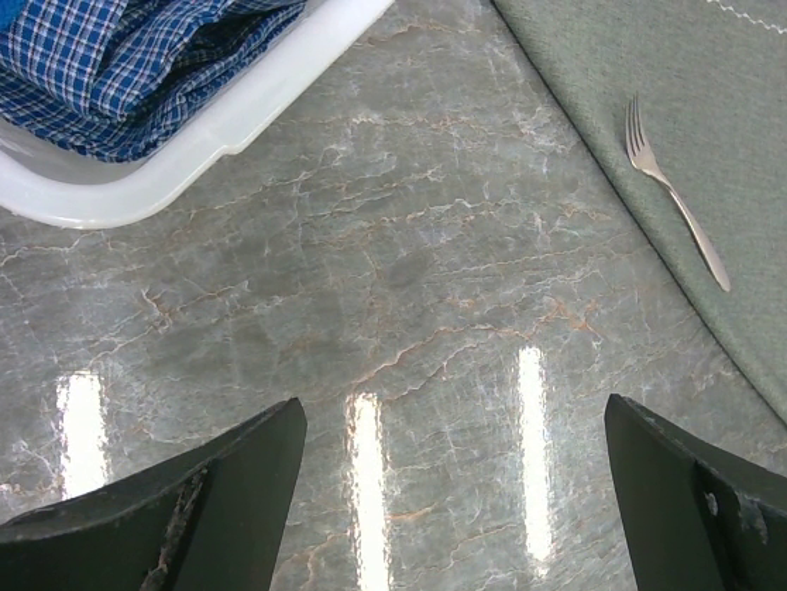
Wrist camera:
<question>left or right of the gripper, the fork?</question>
<answer>Right</answer>
<question>Is the white plastic basket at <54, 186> left or right of the gripper, and by how much?</question>
<answer>12.6 centimetres to the left</answer>
<question>is the checked blue cloth at <102, 76> more right than the gripper fingers
Write 1 for yes and 0 for no.</question>
<answer>0</answer>
